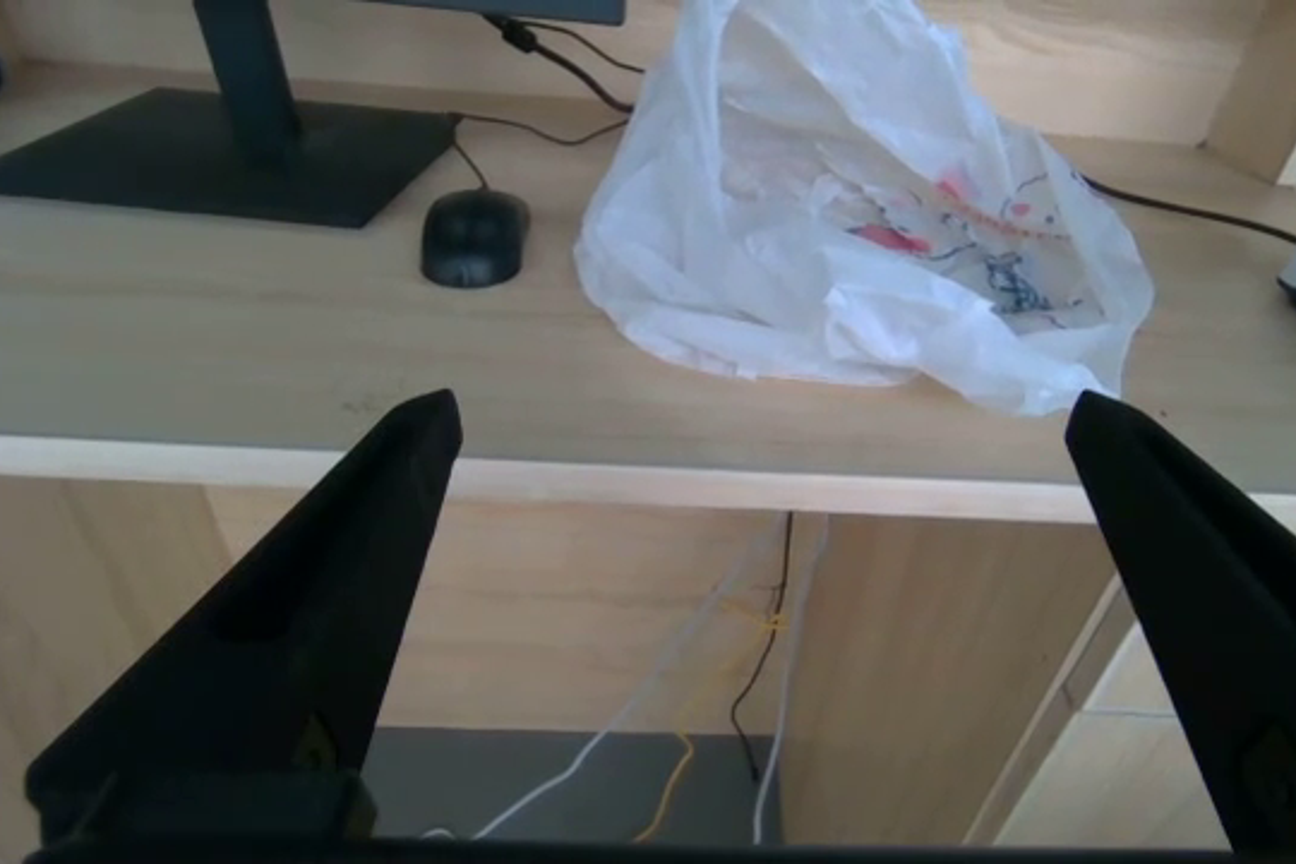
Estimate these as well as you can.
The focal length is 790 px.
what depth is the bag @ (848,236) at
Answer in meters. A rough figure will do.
0.30 meters
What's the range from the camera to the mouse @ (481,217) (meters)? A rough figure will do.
0.40 meters
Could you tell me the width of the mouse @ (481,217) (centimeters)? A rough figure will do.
5 centimeters
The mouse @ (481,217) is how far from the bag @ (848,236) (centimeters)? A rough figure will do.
20 centimeters
